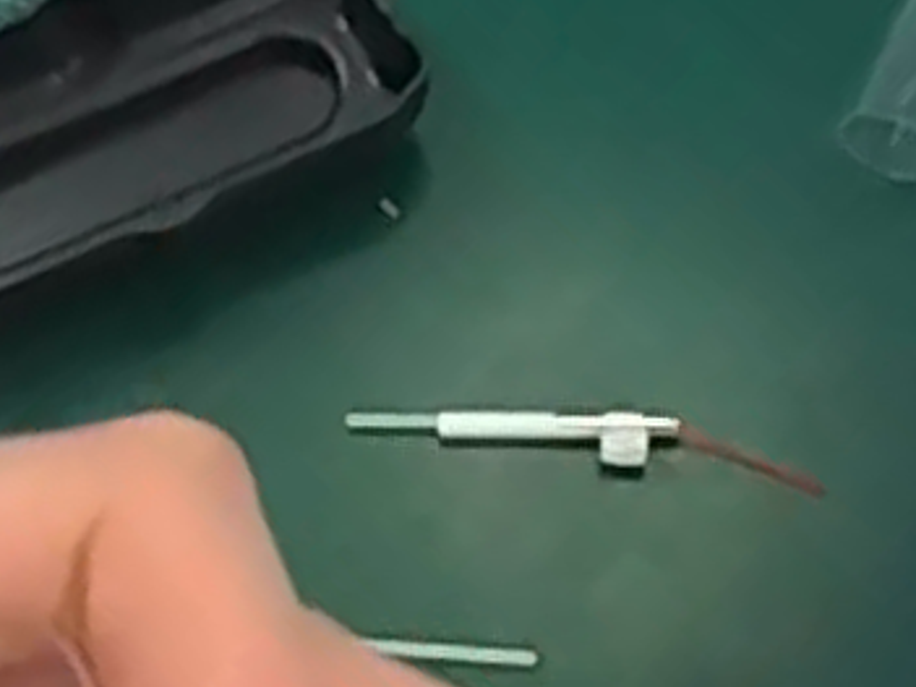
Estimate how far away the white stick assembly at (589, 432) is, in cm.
34.4
